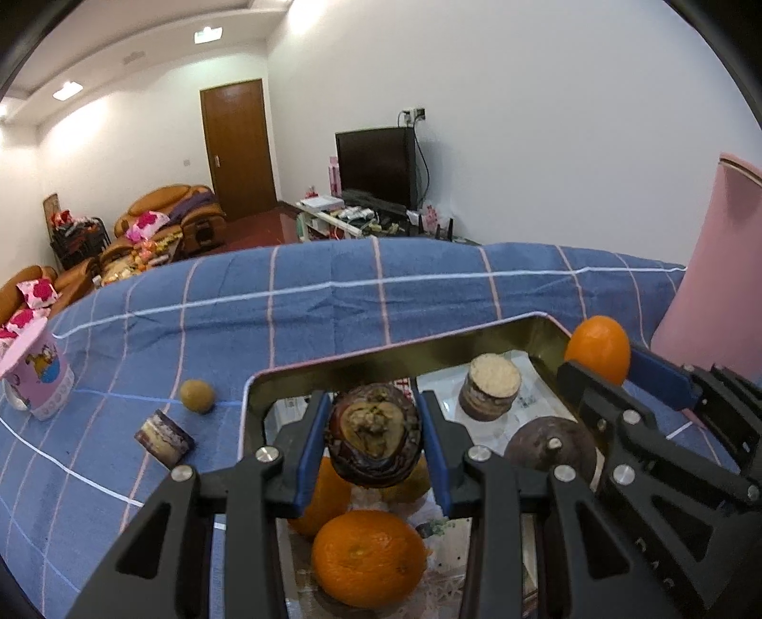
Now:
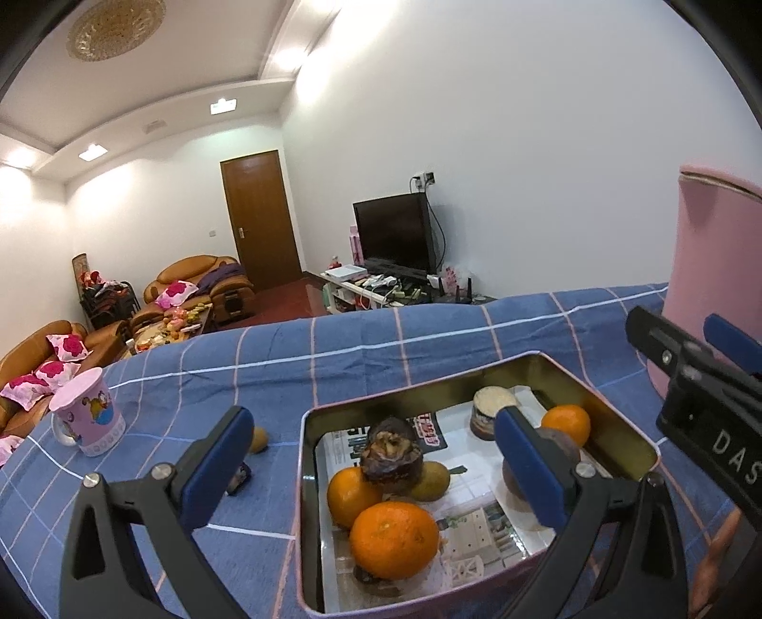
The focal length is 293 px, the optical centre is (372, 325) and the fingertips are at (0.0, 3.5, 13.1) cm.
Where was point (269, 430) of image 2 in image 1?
[218, 385]
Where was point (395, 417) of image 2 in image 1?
[368, 385]
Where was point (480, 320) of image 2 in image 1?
[476, 264]
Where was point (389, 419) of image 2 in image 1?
[360, 389]
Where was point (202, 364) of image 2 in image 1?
[149, 303]
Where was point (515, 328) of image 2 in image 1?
[517, 279]
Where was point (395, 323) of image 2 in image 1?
[374, 256]
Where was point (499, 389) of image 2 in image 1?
[499, 357]
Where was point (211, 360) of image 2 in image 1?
[159, 299]
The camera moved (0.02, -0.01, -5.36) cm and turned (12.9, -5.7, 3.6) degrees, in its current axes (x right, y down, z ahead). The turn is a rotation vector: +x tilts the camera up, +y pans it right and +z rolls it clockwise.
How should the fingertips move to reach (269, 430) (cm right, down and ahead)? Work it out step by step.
Match in image 1: (218, 385)
Lens distortion: too large to triangulate
Estimated depth ≈ 24.8 cm
Right of the camera ≈ -9.6 cm
Down from the camera ≈ 9.8 cm
From the fingertips = (right, down, depth) - fingertips = (-9.6, 9.8, 24.8) - (0.0, 3.5, 13.1) = (-9.6, 6.3, 11.7) cm
Is that point where the fingertips would close? no
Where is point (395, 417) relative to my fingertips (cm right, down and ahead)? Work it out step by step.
Match in image 1: (368, 385)
Lens distortion: too large to triangulate
Estimated depth ≈ 20.7 cm
Right of the camera ≈ 1.7 cm
Down from the camera ≈ 6.8 cm
From the fingertips = (right, down, depth) - fingertips = (1.7, 6.8, 20.7) - (0.0, 3.5, 13.1) = (1.7, 3.3, 7.6) cm
Is that point where the fingertips would close? no
